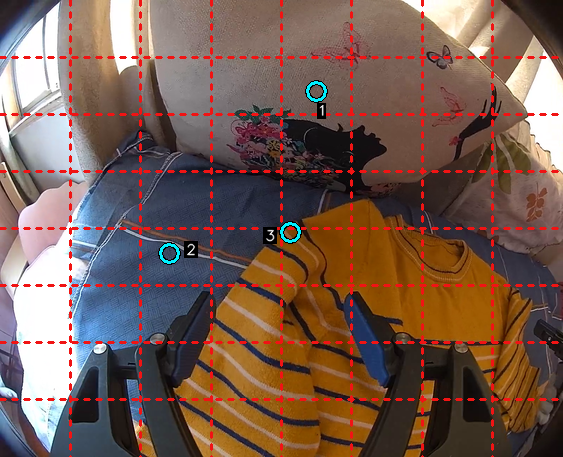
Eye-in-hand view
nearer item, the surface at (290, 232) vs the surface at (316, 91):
surface at (316, 91)
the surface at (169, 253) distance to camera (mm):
199
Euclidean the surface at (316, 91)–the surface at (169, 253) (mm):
200
